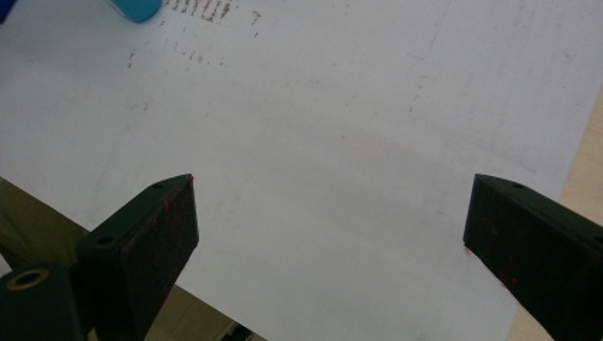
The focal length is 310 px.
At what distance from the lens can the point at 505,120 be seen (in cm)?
24.9

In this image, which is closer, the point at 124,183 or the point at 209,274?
the point at 209,274

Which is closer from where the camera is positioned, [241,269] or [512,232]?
[512,232]

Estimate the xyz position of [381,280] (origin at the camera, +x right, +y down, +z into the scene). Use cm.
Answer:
(6.3, 8.6, 24.0)

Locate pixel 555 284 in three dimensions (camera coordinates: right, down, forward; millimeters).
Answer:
(57, 26, 69)

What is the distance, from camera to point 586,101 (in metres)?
0.24

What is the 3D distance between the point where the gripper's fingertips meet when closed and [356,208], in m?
0.15

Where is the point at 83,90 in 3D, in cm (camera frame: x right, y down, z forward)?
(-24.0, -8.8, 33.8)

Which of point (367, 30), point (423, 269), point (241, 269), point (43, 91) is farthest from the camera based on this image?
point (43, 91)

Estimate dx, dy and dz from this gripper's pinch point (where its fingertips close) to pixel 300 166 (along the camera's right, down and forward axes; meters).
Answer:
(-0.009, -0.010, 0.161)

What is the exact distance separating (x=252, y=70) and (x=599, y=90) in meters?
0.29

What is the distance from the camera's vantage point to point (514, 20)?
266 millimetres

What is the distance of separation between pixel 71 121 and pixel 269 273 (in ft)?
0.89

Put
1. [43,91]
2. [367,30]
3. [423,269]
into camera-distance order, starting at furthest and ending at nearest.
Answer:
1. [43,91]
2. [367,30]
3. [423,269]

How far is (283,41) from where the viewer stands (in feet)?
1.00

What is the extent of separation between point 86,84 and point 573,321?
0.42 m

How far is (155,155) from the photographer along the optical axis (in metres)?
0.30

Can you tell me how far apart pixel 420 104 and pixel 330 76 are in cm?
8.4

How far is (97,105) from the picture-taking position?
33.0 centimetres

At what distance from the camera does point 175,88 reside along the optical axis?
316 mm

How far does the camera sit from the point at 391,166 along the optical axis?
25.8 cm

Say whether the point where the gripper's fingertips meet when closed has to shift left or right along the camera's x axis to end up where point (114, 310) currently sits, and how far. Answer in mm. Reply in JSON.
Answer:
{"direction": "left", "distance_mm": 45}

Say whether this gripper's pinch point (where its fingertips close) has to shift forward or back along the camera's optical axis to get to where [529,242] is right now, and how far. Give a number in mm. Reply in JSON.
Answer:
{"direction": "back", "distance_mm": 37}

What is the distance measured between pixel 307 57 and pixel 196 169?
15.0 centimetres

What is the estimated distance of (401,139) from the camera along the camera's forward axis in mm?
262

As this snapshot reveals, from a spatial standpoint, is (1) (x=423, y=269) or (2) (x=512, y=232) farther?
(1) (x=423, y=269)

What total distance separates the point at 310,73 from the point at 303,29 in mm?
50
